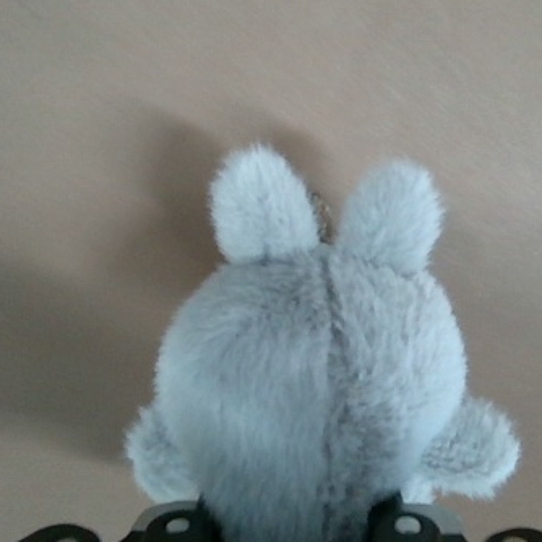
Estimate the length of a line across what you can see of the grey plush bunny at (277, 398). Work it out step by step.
Actual span ≈ 7.5 cm
Opposite edges: (126, 447), (463, 339)
Apparent span = sqrt((463 - 126)^2 + (447 - 339)^2) = 354 px
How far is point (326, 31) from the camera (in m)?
0.170
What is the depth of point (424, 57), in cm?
17.9
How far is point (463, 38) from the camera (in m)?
0.181
